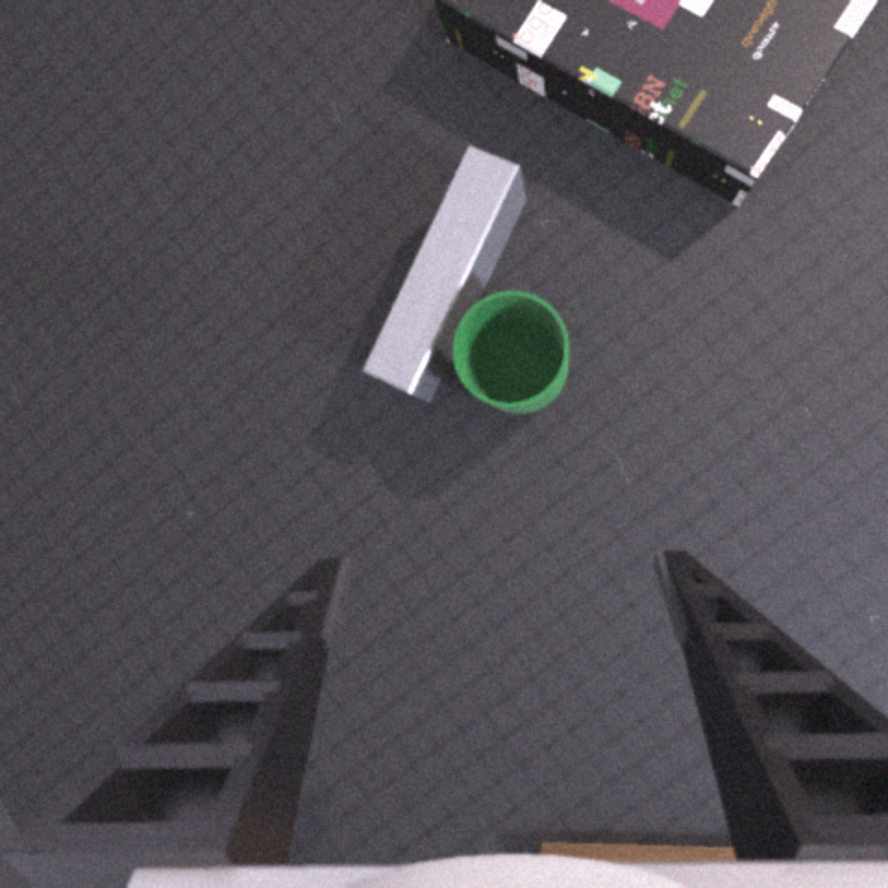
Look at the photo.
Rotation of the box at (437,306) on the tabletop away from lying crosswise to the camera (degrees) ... 64
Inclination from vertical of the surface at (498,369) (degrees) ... 90
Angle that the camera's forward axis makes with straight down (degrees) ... 13
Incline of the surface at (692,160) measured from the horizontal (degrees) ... 90
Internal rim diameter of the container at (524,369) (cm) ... 3.4
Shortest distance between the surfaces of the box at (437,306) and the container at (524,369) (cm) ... 0.7
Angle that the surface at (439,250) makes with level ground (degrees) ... 0
